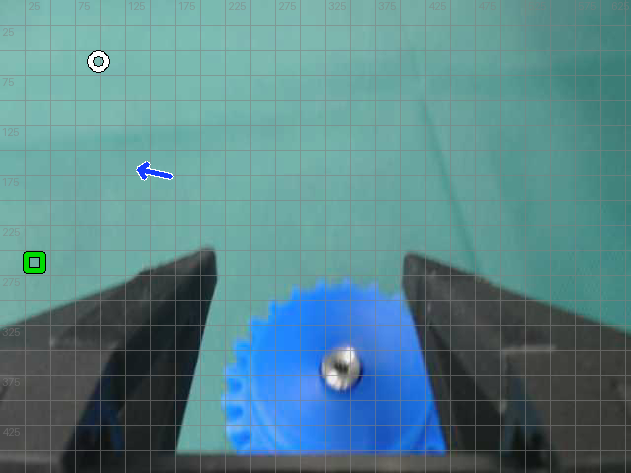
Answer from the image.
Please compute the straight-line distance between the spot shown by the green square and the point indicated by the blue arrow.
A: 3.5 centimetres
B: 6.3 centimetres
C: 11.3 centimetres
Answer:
B
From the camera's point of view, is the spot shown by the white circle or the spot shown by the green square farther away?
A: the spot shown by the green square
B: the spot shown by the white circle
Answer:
B
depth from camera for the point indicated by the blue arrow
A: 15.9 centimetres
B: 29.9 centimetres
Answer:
B
